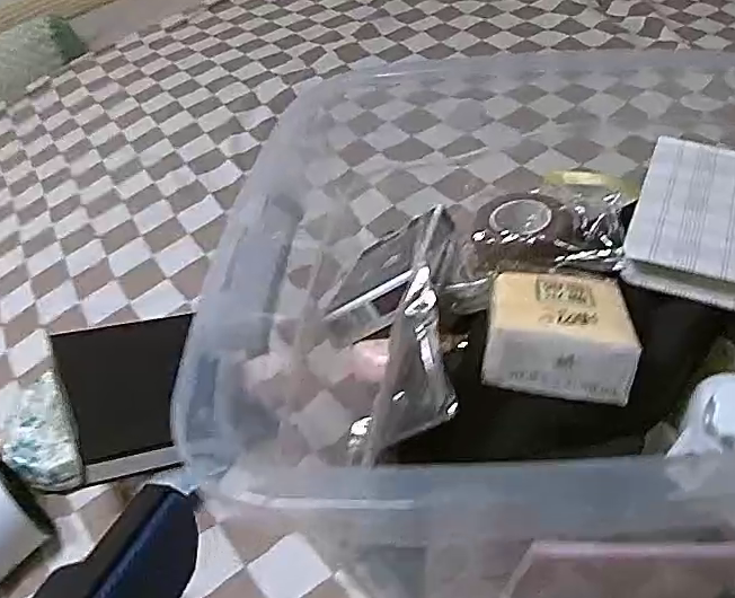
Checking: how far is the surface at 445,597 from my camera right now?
27.0cm

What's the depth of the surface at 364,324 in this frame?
32.6cm

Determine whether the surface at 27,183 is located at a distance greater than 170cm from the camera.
nope

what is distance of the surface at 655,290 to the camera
29.6cm

